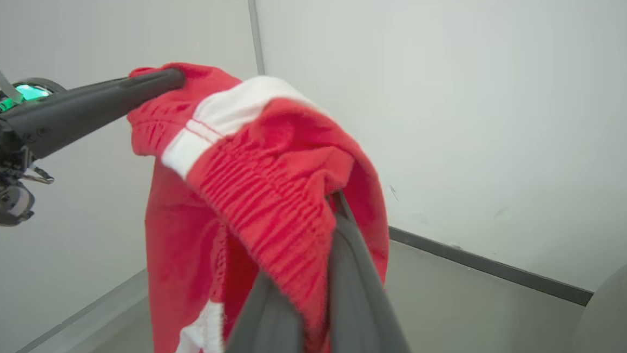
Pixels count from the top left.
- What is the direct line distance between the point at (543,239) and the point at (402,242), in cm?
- As the crow flies, the point at (543,239) to the point at (402,242) is 36.1 cm.
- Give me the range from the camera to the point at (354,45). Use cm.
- In camera coordinates, the point at (354,45) has a depth of 72.4 cm.
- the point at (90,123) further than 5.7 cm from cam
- yes
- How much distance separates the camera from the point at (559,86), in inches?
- The point at (559,86) lies at roughly 20.3 in from the camera.
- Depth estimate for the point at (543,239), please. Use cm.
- The estimated depth of the point at (543,239) from the camera is 62.9 cm.
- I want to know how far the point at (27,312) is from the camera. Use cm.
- The point at (27,312) appears at a camera distance of 51.2 cm.
